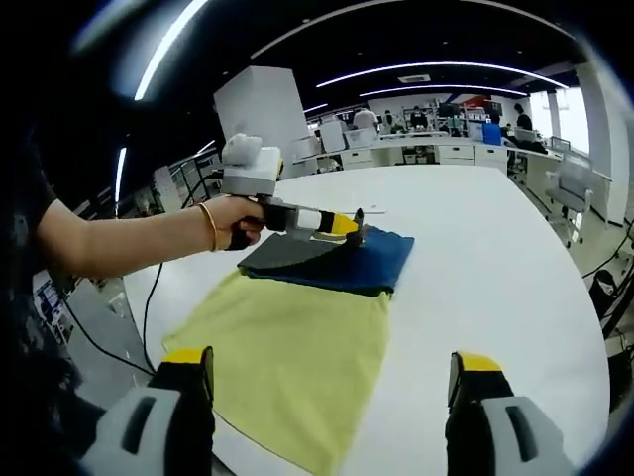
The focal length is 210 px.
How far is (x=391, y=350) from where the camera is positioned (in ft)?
0.663

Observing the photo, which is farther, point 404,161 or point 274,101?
point 404,161

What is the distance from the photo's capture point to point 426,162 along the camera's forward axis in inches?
155.27

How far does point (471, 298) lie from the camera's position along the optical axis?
0.218 m

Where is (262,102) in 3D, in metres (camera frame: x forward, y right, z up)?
(2.350, -0.978, 2.230)

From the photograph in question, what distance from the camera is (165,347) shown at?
0.898ft

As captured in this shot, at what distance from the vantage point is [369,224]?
18.31 inches

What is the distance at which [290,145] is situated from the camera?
9.440 feet

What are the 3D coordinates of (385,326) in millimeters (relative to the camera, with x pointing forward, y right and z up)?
(229, 67, -84)

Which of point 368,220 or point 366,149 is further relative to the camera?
point 366,149

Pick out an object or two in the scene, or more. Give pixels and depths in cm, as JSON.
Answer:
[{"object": "bench", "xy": [495, 258], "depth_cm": 25.6}, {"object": "garment", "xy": [327, 263], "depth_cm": 37.0}, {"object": "yellow cloth template", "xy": [287, 362], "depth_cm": 21.9}]

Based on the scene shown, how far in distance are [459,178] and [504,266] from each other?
49.0cm

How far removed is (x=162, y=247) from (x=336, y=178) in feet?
2.896

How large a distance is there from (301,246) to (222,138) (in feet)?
12.157

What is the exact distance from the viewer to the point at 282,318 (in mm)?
283

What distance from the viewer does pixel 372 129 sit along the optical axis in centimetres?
228.5

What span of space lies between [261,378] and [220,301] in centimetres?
20.0

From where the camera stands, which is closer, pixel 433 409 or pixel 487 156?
pixel 433 409
